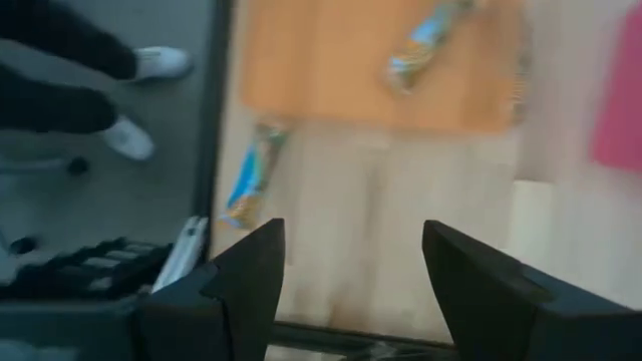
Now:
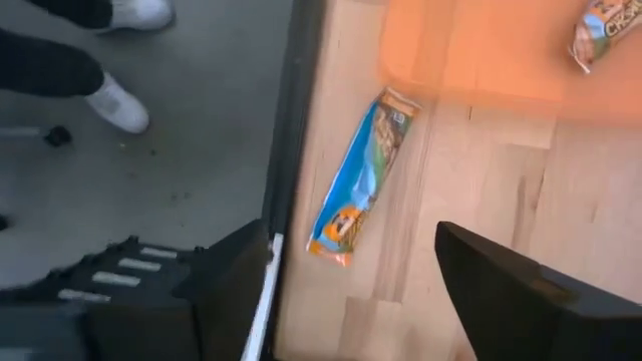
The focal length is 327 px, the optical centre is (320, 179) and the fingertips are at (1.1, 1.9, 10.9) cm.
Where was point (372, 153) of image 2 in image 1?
[257, 158]
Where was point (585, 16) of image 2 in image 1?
[391, 58]
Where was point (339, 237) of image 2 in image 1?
[236, 215]
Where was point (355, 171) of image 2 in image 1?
[248, 172]
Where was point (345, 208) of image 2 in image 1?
[242, 196]
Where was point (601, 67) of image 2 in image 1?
[418, 90]
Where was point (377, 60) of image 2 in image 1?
[247, 97]
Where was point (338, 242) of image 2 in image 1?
[236, 218]
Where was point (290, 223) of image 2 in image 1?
[211, 210]
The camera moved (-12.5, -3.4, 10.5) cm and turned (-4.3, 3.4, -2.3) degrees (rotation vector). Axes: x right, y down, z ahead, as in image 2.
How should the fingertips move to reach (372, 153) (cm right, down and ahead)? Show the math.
Same point in image 1: (257, 158)
Lens distortion: small
Corrected for the turn = (257, 158) rotated by (4.3, -3.4, 2.3) degrees = (237, 130)
Shift in x = 237 − 372 = -135 px
Pixels from centre = 237 − 320 = -83 px
Depth = (focal length × move right − pixels from centre × move ahead) / shift = (327 × (-12.5) − (-83) × 10.5) / (-135) = (-4087.5 − (-871.5)) / (-135) = -3216 / (-135) = 23.8 cm
Right of the camera = (x − centre x) × depth / focal length = (372 − 320) × 23.8 / 327 = 3.8 cm
Down from the camera = (y − centre y) × depth / focal length = (153 − 179) × 23.8 / 327 = -1.9 cm
Offset = (right, down, depth) − fingertips = (3.8, -1.9, 23.8) − (1.1, 1.9, 10.9) = (2.7, -3.8, 12.9) cm
Would closing now pinch that exact spot? no
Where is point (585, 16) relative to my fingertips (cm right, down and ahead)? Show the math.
Same point in image 1: (391, 58)
Lens distortion: small
Corrected for the turn = (391, 58) rotated by (4.3, -3.4, 2.3) degrees = (378, 34)
Shift in x = 378 − 585 = -207 px
Pixels from centre = 378 − 320 = 58 px
Depth = (focal length × move right − pixels from centre × move ahead) / shift = (327 × (-12.5) − 58 × 10.5) / (-207) = (-4087.5 − 609) / (-207) = -4696.5 / (-207) = 22.7 cm
Right of the camera ≈ 18.6 cm
Down from the camera ≈ -11.4 cm
Offset = (right, down, depth) − fingertips = (18.6, -11.4, 22.7) − (1.1, 1.9, 10.9) = (17.5, -13.3, 11.8) cm
Would closing now pinch that exact spot? no
